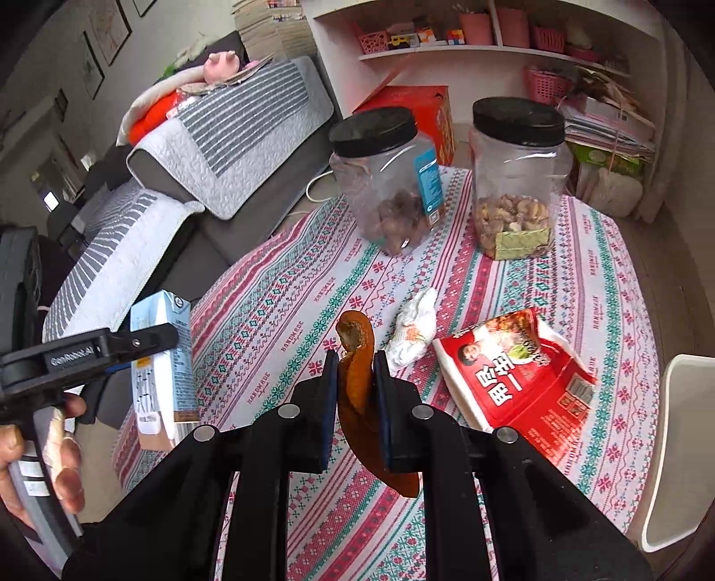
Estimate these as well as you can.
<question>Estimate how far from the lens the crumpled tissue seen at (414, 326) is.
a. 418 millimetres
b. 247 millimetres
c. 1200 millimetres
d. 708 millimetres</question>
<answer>b</answer>
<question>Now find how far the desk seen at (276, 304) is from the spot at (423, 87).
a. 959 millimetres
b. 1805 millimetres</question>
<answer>a</answer>
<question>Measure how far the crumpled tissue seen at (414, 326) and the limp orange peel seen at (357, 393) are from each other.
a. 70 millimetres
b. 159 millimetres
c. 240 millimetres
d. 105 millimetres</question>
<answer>b</answer>
